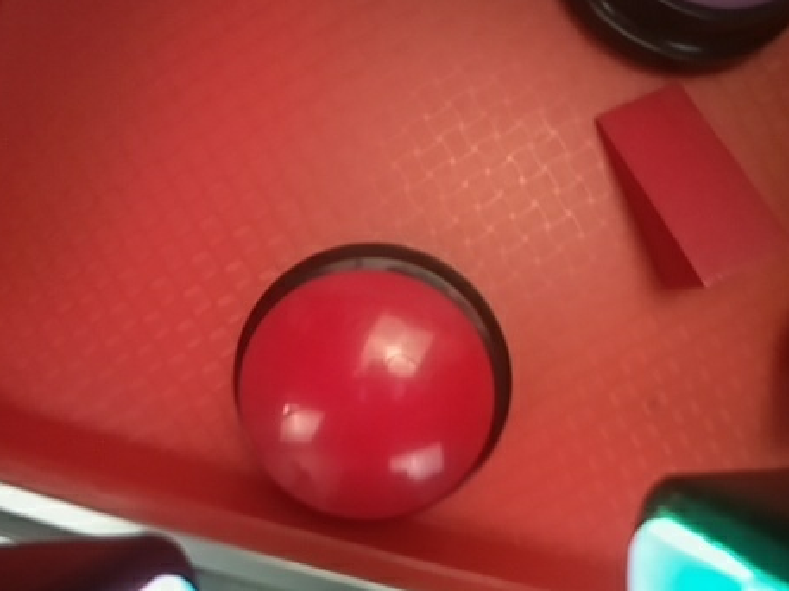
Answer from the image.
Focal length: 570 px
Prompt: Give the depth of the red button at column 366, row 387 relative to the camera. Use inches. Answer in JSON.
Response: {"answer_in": 5.7}

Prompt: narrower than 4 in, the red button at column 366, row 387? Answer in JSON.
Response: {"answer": true}

